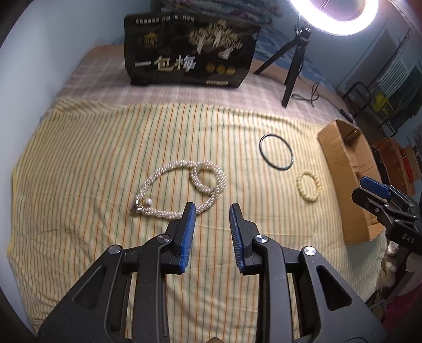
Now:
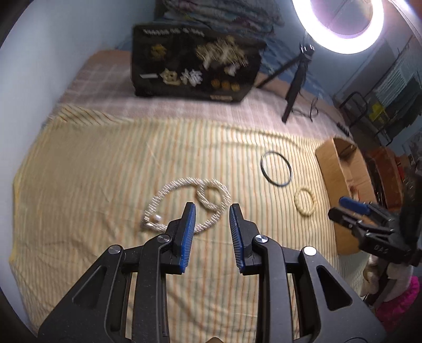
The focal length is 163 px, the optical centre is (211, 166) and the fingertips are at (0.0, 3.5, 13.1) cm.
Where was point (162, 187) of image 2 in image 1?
[155, 170]
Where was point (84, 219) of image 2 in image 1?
[77, 205]
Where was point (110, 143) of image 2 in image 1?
[104, 129]
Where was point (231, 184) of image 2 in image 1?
[227, 166]
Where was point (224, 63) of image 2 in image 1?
[217, 47]
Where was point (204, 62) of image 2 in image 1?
[197, 47]
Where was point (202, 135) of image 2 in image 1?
[197, 118]
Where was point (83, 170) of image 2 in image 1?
[77, 157]
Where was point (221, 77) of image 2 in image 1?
[216, 63]
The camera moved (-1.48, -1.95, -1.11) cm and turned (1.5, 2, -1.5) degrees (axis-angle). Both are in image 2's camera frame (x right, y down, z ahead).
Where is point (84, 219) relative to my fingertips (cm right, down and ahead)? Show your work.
In image 1: (77, 205)
Lens distortion: too large to triangulate
Estimated depth ≈ 15.7 cm
Right of the camera ≈ -16.6 cm
Down from the camera ≈ 7.0 cm
From the fingertips = (right, down, depth) − fingertips = (-16.6, 7.0, 15.7) − (0.0, 3.5, 13.1) = (-16.6, 3.5, 2.6) cm
Would closing now pinch that exact spot? no
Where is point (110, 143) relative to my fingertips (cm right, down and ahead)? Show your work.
In image 1: (104, 129)
Lens distortion: too large to triangulate
Estimated depth ≈ 21.4 cm
Right of the camera ≈ -15.6 cm
Down from the camera ≈ -3.6 cm
From the fingertips = (right, down, depth) − fingertips = (-15.6, -3.6, 21.4) − (0.0, 3.5, 13.1) = (-15.6, -7.1, 8.3) cm
Would closing now pinch that exact spot? no
